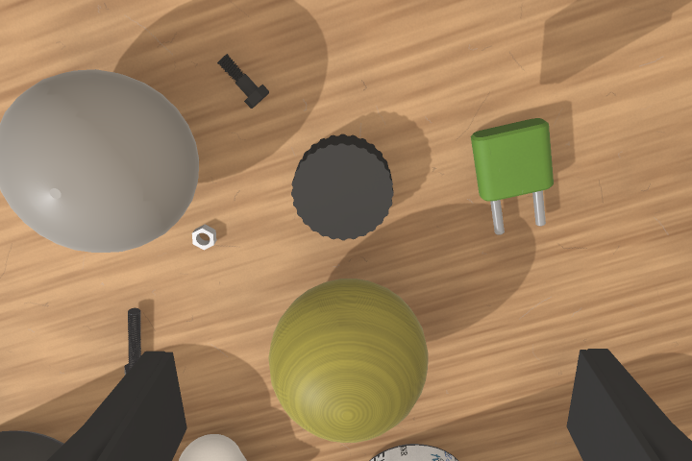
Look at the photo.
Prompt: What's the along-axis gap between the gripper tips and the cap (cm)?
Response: 10.1

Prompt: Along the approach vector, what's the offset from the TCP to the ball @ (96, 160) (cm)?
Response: 5.2

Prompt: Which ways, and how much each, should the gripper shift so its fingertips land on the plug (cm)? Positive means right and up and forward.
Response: (5.8, 3.0, 10.6)

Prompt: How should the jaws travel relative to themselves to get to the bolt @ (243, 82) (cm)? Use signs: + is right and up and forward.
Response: (-5.3, 6.4, 10.8)

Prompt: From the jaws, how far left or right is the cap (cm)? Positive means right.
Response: -1.4

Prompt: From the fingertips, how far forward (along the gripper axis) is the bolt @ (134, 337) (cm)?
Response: 11.0

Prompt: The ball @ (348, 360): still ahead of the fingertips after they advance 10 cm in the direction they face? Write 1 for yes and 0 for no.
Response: 0

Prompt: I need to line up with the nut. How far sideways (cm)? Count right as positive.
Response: -8.1

